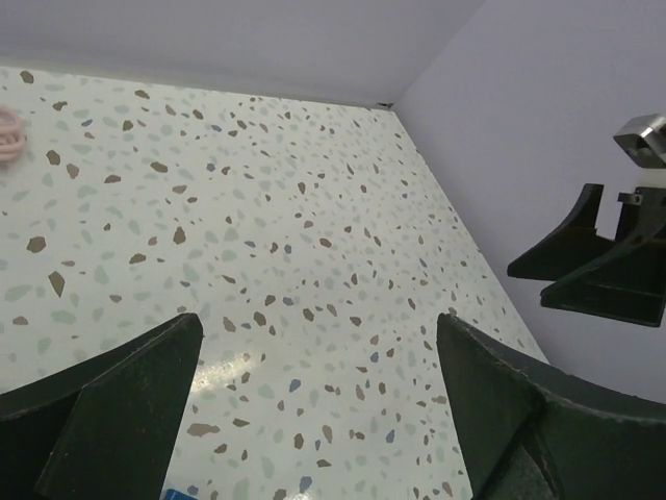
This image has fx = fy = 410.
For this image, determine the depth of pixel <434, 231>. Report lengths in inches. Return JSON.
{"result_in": 32.0}
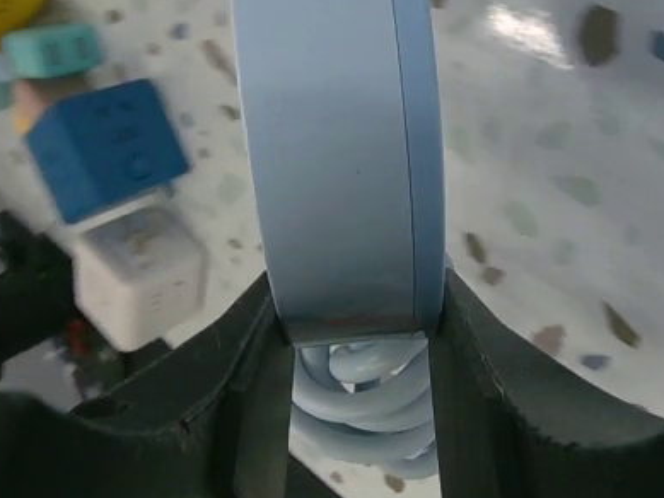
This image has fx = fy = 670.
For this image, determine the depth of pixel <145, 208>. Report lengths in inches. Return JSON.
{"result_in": 16.5}
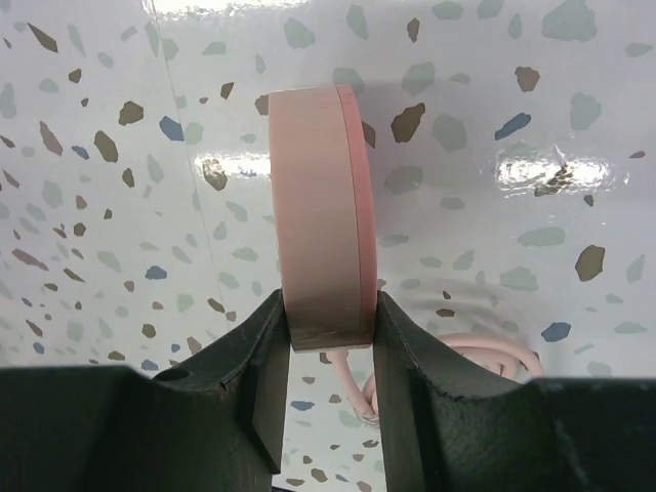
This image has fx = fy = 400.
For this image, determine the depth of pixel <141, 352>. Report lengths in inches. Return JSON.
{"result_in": 12.9}
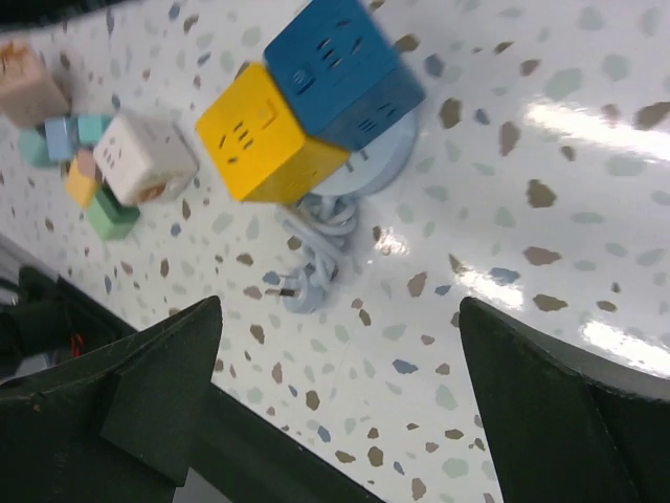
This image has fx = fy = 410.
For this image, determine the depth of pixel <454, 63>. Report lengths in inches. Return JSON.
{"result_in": 10.4}
